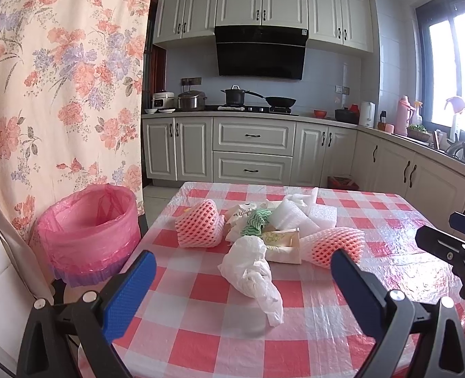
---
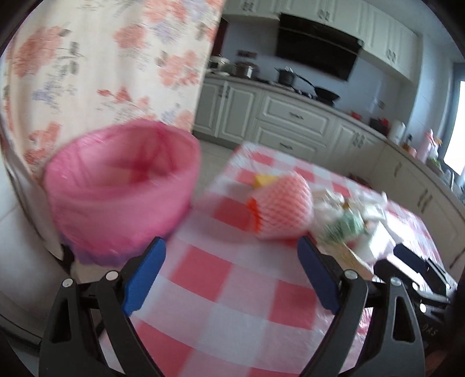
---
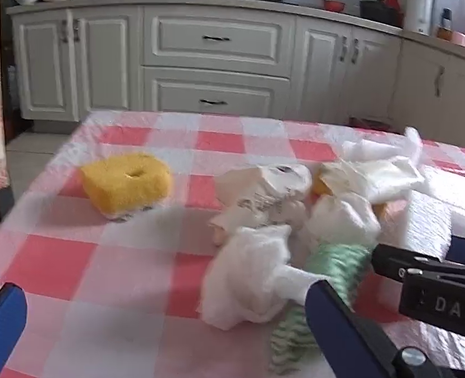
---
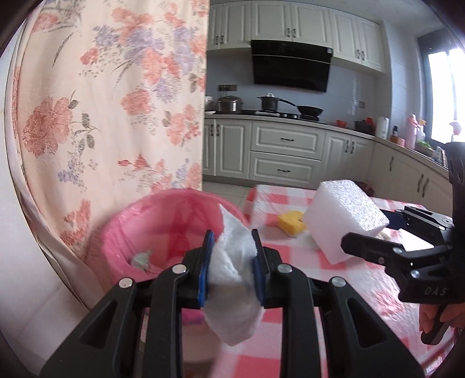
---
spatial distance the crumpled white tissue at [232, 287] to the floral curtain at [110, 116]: 39.8 centimeters.
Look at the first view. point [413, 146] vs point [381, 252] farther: Point [413, 146].
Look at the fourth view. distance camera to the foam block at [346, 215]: 12.6 centimeters.
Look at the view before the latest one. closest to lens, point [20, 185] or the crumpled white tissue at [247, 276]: The crumpled white tissue at [247, 276].
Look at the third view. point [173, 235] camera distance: 25.2 centimeters.
